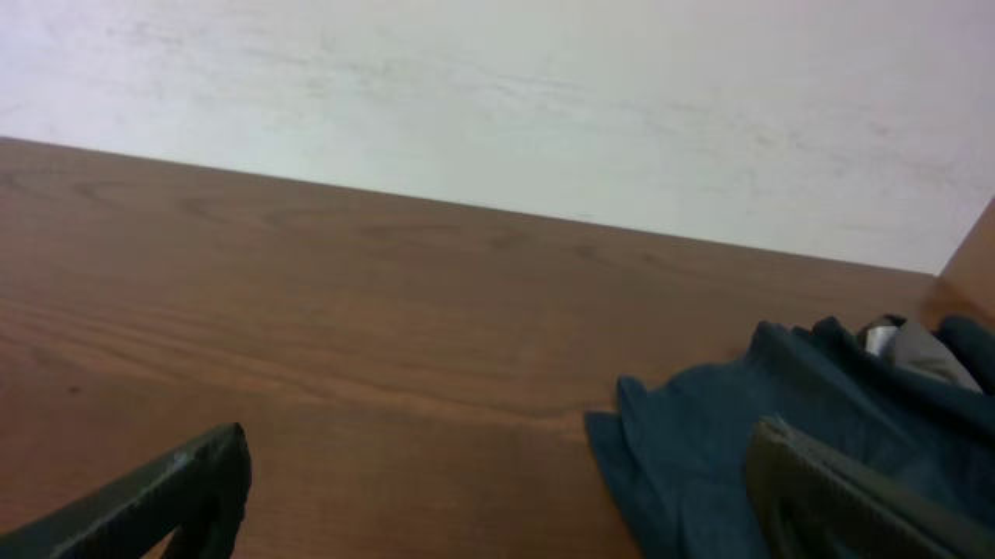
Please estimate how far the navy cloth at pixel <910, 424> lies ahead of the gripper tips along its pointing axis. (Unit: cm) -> 18.3
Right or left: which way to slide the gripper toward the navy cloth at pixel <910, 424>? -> right
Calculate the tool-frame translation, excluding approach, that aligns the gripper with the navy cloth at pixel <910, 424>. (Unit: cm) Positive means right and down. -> (26.7, 14.8)
